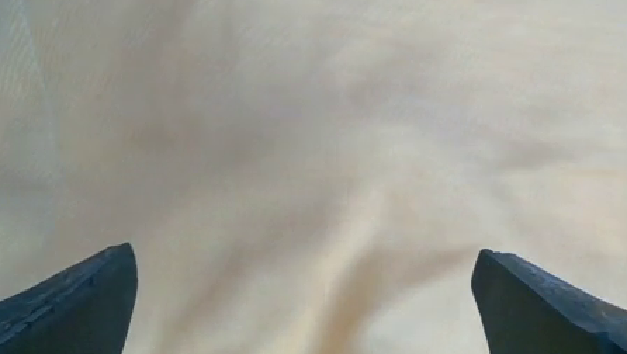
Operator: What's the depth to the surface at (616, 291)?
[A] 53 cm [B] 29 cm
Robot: [B] 29 cm
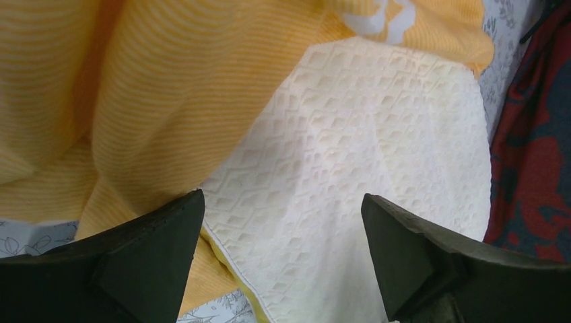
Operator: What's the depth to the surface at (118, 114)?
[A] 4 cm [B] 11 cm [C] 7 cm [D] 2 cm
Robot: [B] 11 cm
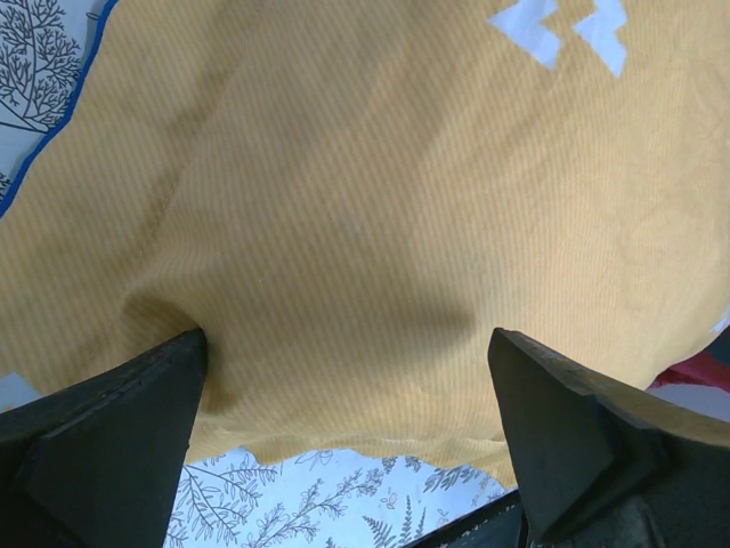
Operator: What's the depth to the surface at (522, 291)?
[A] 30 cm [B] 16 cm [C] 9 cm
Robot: [B] 16 cm
